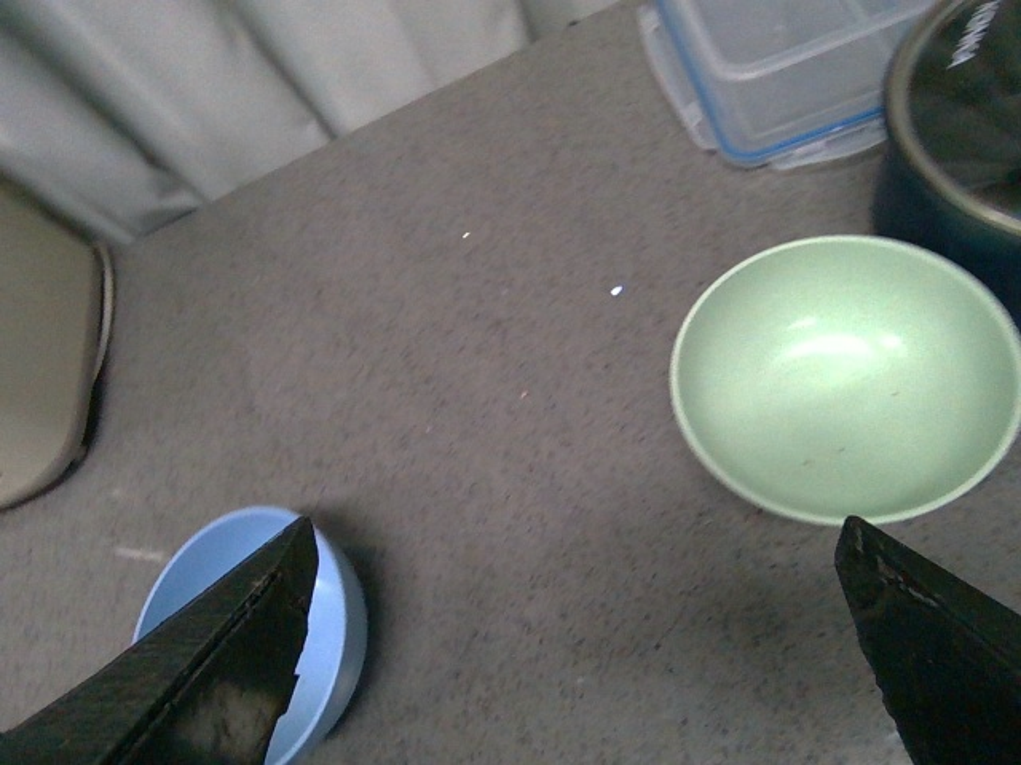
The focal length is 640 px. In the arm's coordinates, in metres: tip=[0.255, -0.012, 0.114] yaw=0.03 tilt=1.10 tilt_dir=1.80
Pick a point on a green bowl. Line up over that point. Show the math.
Green bowl: pixel (847, 378)
Going straight down, the gripper lands at: (706, 680)
Error right in the picture ≈ 0.086 m
Error up in the picture ≈ 0.129 m
Picture right, in the arm's axes = (cos(yaw), sin(yaw)) = (cos(0.03), sin(0.03)) = (1.000, 0.030)
Picture up, in the arm's axes = (-sin(yaw), cos(yaw)) = (-0.030, 1.000)
Move = error right × picture right + error up × picture up = 0.086 × (1.000, 0.030) + 0.129 × (-0.030, 1.000) = (0.082, 0.132) m
New position = tip + move = (0.255, -0.012) + (0.082, 0.132) = (0.337, 0.120) m
Distance to move = √(0.082² + 0.132²) = 0.155 m
Already lined up (within 0.02 m)? 0.155 ≥ 0.02, so no
